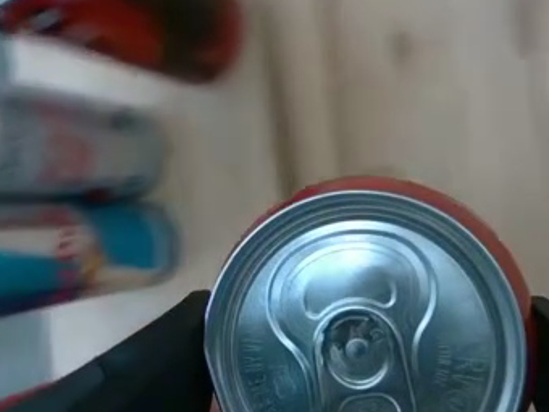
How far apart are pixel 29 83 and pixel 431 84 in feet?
0.897

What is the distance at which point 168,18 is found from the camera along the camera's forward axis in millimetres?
242

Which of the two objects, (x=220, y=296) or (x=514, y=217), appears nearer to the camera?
(x=220, y=296)

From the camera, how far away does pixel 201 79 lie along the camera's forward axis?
0.962ft

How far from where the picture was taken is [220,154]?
305mm

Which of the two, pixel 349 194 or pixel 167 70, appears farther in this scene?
pixel 167 70

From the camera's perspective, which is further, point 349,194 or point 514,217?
point 514,217

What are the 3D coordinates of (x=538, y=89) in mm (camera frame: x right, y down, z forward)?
(137, -60, 261)

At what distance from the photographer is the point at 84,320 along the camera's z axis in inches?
13.99

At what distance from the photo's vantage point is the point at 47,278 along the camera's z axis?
23.8 cm

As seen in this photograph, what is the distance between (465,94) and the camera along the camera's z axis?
0.279 metres

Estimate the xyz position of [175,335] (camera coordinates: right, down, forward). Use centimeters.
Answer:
(-1.6, 2.1, 8.4)

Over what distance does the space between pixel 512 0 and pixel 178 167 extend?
20.7 cm

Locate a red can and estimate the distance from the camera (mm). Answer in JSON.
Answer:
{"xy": [364, 353], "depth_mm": 84}

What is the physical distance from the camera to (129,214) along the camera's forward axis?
298mm

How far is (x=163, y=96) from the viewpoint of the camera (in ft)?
1.063

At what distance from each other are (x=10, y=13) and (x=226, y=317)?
0.170 meters

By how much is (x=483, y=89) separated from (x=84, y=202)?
220 mm
